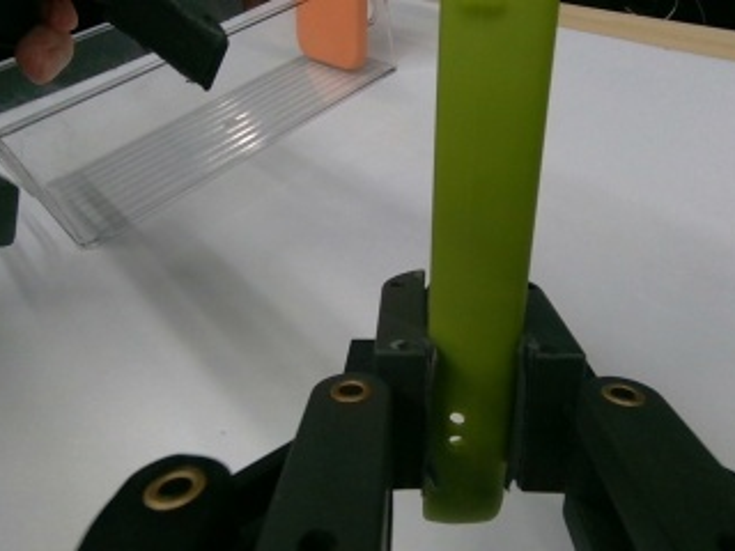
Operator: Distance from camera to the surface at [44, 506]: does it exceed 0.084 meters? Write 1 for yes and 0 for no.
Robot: 1
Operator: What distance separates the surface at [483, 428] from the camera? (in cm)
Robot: approx. 8.1 centimeters
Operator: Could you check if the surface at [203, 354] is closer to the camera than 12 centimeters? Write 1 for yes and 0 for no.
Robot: 0
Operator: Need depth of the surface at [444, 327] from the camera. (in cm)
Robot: approx. 7.8 centimeters
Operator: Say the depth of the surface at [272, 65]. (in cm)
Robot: approx. 41.0 centimeters
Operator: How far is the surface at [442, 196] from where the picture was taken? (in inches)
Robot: approx. 2.9 inches
